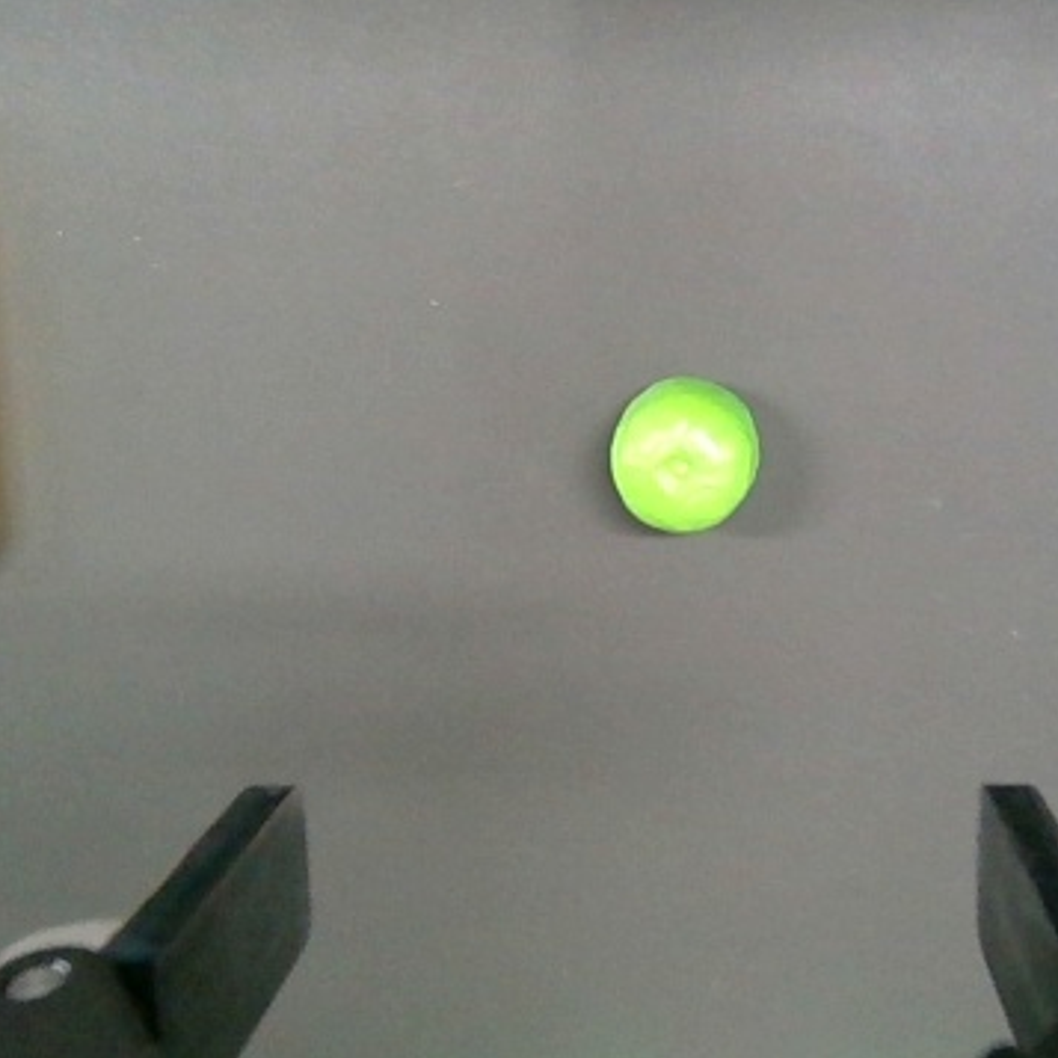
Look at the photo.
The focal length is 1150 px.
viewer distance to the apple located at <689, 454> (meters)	0.57
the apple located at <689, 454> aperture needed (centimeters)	8
